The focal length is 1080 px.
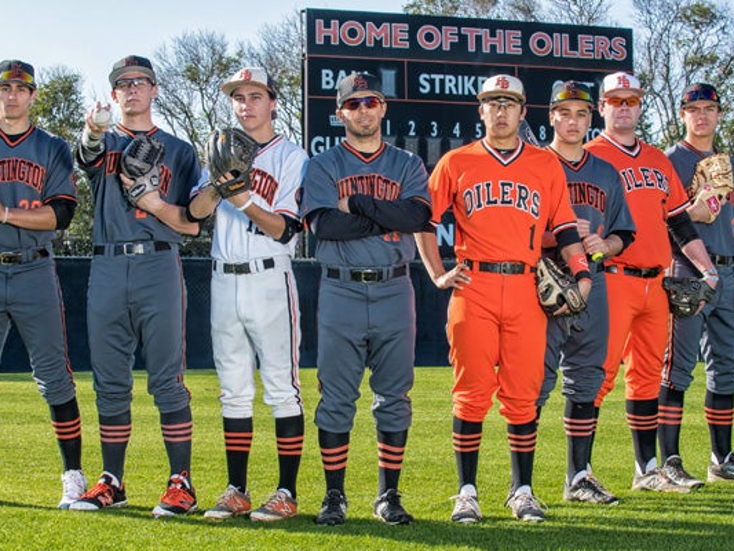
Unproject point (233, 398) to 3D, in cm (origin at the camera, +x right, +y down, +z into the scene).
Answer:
(-63, 58, 506)

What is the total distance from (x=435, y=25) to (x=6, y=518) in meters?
10.6

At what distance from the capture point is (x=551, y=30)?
14797mm

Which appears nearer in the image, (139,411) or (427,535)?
(427,535)

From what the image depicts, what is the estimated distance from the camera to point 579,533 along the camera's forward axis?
185 inches

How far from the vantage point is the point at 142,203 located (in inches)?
197

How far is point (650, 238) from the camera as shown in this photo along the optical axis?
5.85 metres

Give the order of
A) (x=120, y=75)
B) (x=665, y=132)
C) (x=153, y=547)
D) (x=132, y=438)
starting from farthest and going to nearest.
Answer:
1. (x=665, y=132)
2. (x=132, y=438)
3. (x=120, y=75)
4. (x=153, y=547)

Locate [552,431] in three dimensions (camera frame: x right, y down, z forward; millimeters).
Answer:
(1449, 1219, 8448)

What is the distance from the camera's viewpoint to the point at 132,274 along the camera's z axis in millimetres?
5100

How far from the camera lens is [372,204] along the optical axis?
482 centimetres

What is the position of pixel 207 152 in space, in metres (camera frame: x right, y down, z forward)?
(-0.71, -0.55, 4.82)

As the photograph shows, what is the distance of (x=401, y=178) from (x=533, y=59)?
10.1 m

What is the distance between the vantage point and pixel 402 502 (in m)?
5.53

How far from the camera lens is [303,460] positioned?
6925mm

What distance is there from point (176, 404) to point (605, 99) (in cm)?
287

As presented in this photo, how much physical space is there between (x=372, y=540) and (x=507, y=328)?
1182 mm

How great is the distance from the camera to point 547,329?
545 cm

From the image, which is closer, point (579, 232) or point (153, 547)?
point (153, 547)

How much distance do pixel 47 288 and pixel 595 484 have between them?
2.94m

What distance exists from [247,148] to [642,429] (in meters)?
2.75

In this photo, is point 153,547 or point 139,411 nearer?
point 153,547

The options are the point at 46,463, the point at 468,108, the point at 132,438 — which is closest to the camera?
the point at 46,463
